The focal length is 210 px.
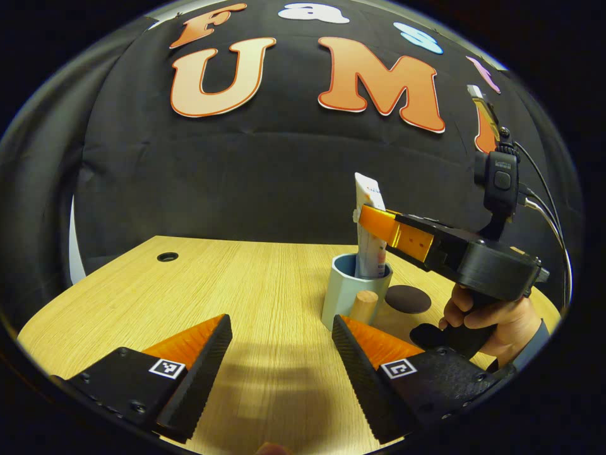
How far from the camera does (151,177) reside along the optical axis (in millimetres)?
456

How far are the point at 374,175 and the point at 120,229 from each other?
2.636ft

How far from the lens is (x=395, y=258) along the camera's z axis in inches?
20.79

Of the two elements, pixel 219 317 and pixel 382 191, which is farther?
pixel 382 191

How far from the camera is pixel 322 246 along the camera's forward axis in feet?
1.895

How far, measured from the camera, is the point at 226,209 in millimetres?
524

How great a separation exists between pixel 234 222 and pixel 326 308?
1.263ft

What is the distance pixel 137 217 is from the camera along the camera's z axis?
0.483 metres

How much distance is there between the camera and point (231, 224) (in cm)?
54.4

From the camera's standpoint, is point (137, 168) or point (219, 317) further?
point (137, 168)

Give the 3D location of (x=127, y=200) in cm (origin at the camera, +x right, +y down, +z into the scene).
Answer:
(-54.1, -10.2, 45.0)

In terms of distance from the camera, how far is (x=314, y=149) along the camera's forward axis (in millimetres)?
470

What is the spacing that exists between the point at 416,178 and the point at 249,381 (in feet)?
2.078

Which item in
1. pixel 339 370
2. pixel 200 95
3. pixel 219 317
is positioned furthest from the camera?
pixel 200 95

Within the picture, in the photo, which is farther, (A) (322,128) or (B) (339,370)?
(A) (322,128)

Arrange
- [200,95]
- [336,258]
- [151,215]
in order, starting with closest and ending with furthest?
1. [336,258]
2. [200,95]
3. [151,215]

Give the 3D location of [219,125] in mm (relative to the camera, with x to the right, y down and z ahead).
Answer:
(-203, -301, 424)

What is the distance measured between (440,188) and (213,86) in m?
0.732

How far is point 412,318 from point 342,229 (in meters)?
0.346

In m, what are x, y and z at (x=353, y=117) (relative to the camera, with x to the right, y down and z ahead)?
(0.138, -0.318, 0.435)

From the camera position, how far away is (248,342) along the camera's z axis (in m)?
0.223

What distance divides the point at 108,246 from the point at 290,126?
0.717 m

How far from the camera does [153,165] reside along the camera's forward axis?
0.443 metres
